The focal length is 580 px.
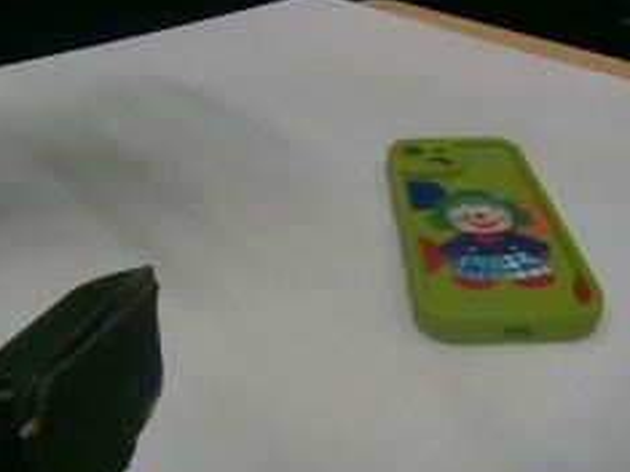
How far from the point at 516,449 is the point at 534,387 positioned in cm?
2.8

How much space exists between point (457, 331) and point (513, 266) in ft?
0.143

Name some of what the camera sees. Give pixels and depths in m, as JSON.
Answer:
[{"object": "case", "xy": [491, 240], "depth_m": 0.262}]

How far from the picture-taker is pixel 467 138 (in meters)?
0.367

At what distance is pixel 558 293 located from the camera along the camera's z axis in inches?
9.06

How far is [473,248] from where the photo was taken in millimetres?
258

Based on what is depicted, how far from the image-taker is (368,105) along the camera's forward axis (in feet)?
1.350

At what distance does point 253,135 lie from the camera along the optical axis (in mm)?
383

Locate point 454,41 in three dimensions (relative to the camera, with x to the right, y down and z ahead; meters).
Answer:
(0.124, -0.171, 0.517)

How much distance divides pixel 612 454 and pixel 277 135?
0.270m

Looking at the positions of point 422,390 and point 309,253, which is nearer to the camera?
point 422,390

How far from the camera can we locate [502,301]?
228 mm

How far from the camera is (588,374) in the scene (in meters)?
0.209

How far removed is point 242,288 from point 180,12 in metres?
1.085

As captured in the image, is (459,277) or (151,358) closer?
(151,358)

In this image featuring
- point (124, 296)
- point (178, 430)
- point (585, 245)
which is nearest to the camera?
point (124, 296)

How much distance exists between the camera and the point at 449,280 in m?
0.241

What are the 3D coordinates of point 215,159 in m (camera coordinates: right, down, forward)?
(-0.059, -0.046, 0.358)
